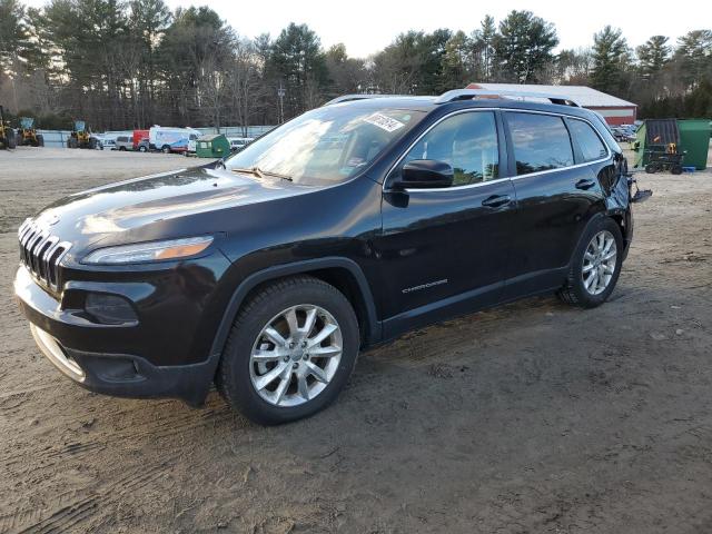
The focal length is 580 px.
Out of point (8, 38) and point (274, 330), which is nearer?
point (274, 330)

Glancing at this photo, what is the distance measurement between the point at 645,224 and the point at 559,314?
573 cm

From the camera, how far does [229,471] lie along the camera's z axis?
2.85 meters

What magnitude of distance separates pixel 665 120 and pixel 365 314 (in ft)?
68.9

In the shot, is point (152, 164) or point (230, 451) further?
point (152, 164)

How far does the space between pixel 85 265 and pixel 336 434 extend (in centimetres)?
155

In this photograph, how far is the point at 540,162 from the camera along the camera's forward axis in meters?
4.47

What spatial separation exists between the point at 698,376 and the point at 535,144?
201 cm

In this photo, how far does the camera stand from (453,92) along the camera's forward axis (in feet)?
13.4

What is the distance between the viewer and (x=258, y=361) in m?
3.05

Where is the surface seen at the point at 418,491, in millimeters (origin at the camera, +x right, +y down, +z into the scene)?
(295, 1052, 2715)

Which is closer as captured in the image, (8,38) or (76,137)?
(76,137)

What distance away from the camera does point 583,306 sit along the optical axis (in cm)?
517

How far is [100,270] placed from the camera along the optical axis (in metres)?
2.66

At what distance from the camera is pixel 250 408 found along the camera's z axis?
3.05 m

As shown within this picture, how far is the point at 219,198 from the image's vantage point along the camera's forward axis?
317 cm

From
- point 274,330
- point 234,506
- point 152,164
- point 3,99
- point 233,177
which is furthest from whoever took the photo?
point 3,99

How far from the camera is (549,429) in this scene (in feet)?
10.6

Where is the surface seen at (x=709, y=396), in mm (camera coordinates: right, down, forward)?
(2226, 817, 3646)

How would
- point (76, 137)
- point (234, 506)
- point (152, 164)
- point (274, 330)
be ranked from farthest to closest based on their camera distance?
1. point (76, 137)
2. point (152, 164)
3. point (274, 330)
4. point (234, 506)

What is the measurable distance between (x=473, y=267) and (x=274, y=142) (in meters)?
1.75

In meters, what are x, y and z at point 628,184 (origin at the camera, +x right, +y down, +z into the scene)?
(2.57, -0.78, 5.47)

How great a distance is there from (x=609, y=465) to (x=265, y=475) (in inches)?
67.8
